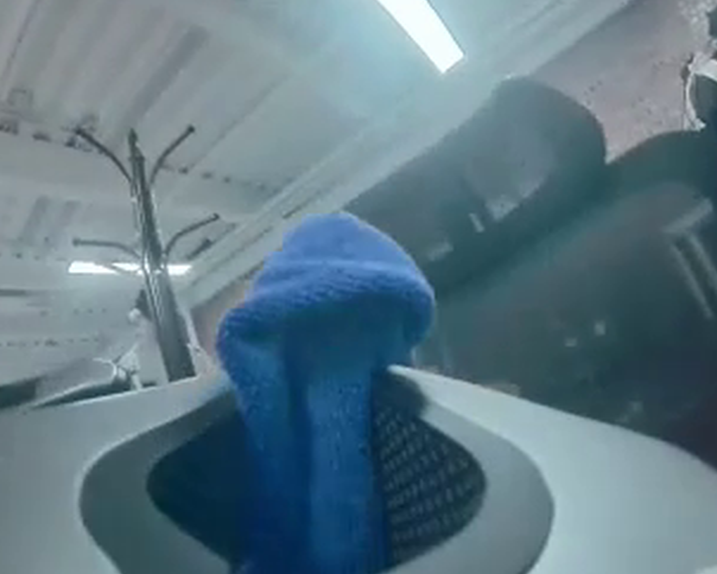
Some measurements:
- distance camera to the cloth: 98 millimetres
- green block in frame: false
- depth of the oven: no oven in this image
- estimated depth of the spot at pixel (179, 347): 643 millimetres
